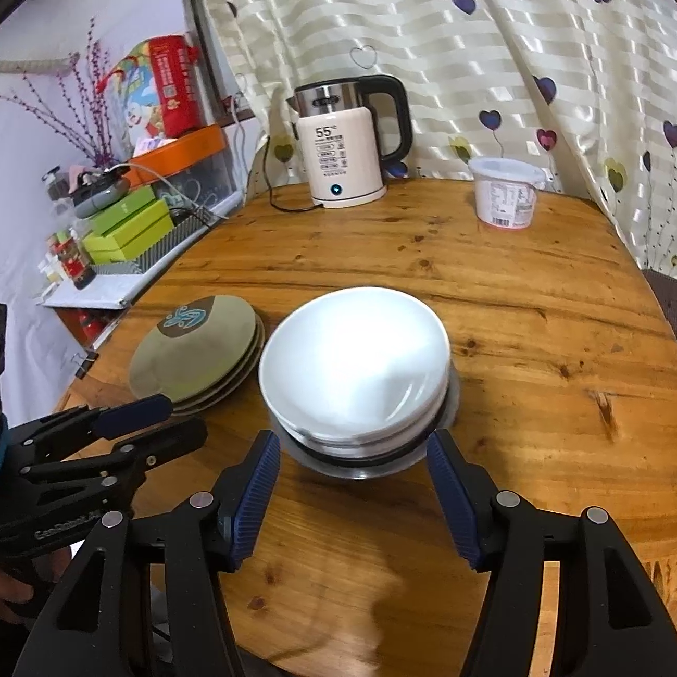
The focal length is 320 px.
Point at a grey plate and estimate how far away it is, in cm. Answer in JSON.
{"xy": [404, 461], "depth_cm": 17.2}
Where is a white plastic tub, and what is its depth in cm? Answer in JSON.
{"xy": [506, 184], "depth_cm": 34.8}
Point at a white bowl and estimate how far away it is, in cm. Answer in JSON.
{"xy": [358, 360], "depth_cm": 21.9}
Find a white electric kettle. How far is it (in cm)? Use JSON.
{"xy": [335, 128], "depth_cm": 42.7}
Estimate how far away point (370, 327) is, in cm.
21.7
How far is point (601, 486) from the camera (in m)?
0.162
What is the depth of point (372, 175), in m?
0.506
